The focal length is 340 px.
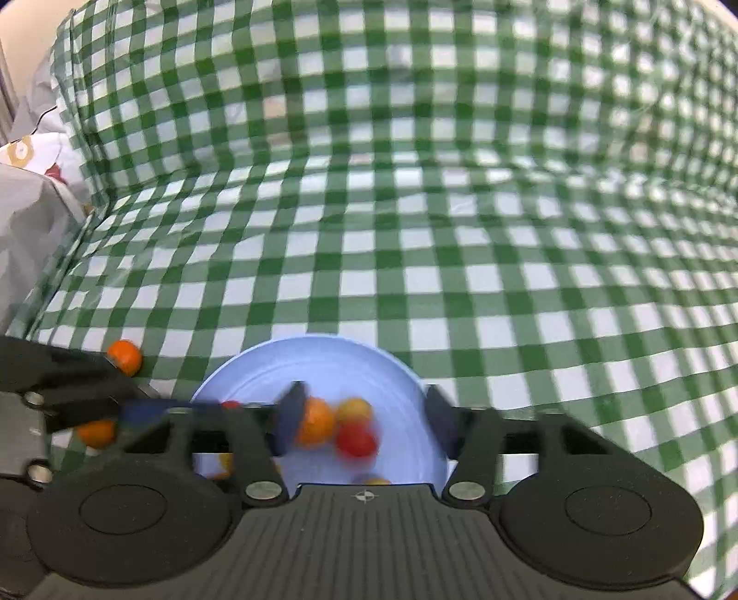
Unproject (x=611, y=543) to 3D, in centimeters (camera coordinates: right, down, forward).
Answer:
(4.0, 3.8, 3.5)

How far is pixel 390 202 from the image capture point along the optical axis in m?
0.400

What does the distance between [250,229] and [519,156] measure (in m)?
0.407

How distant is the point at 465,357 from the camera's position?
0.280 m

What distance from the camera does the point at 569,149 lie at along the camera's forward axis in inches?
17.40

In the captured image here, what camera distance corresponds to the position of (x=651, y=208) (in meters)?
0.389

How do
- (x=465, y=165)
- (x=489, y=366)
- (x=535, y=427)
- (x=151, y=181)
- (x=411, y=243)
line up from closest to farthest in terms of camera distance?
1. (x=535, y=427)
2. (x=489, y=366)
3. (x=411, y=243)
4. (x=465, y=165)
5. (x=151, y=181)

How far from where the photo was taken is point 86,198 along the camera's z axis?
1.406ft

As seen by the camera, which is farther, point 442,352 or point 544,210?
point 544,210

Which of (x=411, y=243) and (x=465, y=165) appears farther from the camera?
(x=465, y=165)

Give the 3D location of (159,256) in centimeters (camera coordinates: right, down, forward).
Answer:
(-26.0, -6.5, 37.5)

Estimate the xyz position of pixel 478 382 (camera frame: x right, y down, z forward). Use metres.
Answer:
(0.091, 0.060, 0.266)

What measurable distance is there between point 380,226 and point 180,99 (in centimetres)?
37.7

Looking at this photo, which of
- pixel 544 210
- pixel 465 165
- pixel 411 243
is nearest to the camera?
pixel 411 243

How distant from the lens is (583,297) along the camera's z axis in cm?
30.3

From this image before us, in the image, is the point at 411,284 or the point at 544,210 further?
the point at 544,210

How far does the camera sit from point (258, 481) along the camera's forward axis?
0.060 m

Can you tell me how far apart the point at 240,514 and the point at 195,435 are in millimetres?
34

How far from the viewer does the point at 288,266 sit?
35.0 centimetres

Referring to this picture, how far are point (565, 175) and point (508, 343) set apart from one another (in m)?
0.304

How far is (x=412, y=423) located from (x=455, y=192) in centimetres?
28.9

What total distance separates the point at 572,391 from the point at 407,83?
0.434 m

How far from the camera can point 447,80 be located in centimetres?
40.0
